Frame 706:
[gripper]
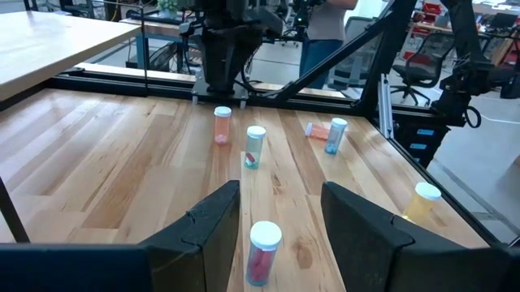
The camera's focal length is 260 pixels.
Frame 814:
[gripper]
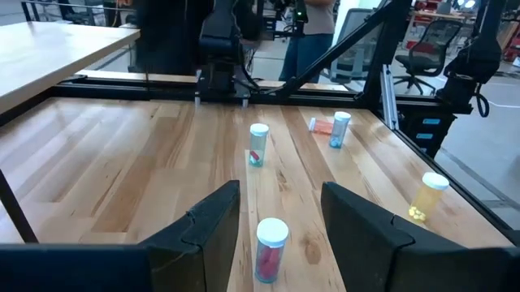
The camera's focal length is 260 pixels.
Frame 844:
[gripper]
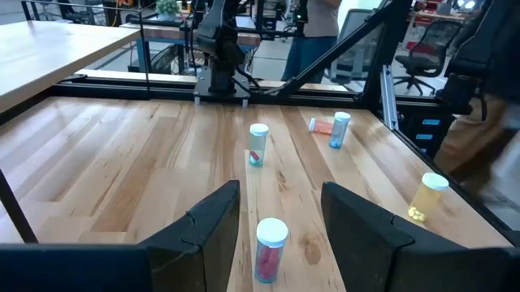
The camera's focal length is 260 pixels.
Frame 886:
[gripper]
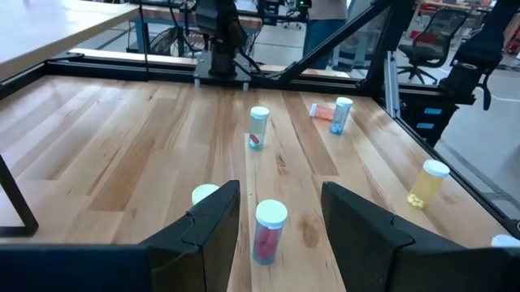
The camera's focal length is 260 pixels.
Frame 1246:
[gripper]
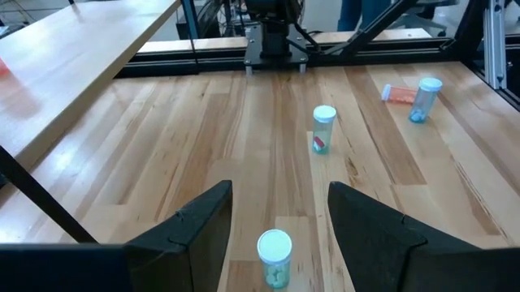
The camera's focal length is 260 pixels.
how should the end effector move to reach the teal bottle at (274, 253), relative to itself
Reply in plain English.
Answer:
Estimate: 0.001 m to the left, 0.084 m down and 0.059 m forward.
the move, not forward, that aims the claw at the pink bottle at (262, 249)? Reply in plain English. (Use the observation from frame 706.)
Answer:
Shift 0.010 m to the left and 0.097 m down.
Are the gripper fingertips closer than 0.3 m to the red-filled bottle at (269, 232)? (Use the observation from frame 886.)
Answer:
yes
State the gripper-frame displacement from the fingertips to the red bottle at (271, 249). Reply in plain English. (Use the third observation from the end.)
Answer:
0.003 m to the left, 0.099 m down and 0.080 m forward in the hand's frame.
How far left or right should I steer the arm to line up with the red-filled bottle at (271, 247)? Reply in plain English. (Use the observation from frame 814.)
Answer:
Roughly 0.003 m to the left for the red-filled bottle at (271, 247).
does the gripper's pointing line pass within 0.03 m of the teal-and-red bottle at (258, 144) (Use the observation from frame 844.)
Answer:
no
